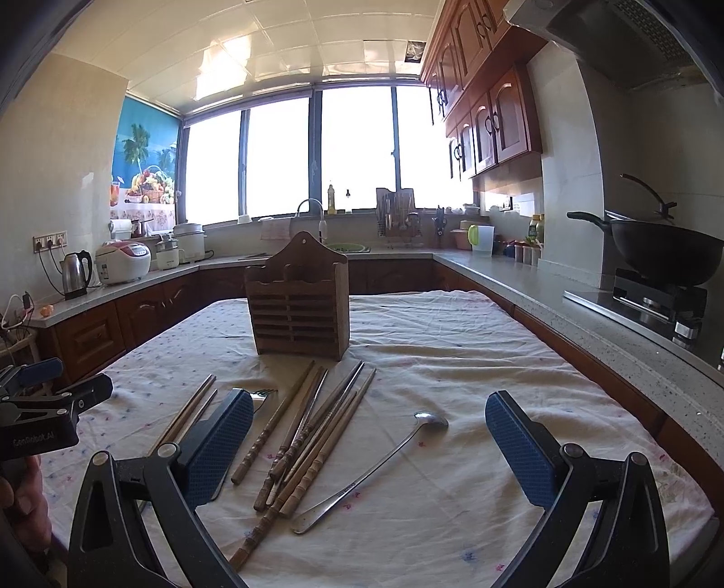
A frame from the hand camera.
- Give the 3D distance separating the long spoon @ column 376, row 466 and the wooden utensil rack @ column 299, row 312.
- Estimated: 24.4cm.
- Could you work out the distance between pixel column 235, row 252 and the fork @ column 263, row 398?
- Estimated: 203.3cm.
- The wooden utensil rack @ column 299, row 312 or the long spoon @ column 376, row 466: which one is nearer the camera?
- The long spoon, I think.
- Work out how far the fork @ column 263, row 398 is from the camera's viewpoint.
- Close to 29.6cm.
- How far does the camera sit from pixel column 234, row 364?
- 37.8cm from the camera.
- Pixel column 235, row 252 — depth?
- The camera is 201.2cm from pixel column 235, row 252.
